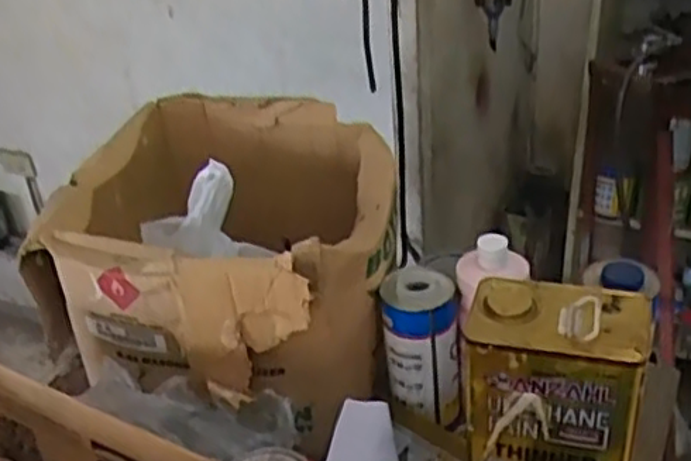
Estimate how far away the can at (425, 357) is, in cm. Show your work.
Endpoints: (417, 265), (421, 416)
Physical size ~ 17.5 cm
Size in the image = sqrt((421 - 417)**2 + (416 - 265)**2) = 151 px
Focal length ~ 820 px
Depth = focal length * physical size / size in the image = 820 * 17.5 / 151 = 95.0 cm
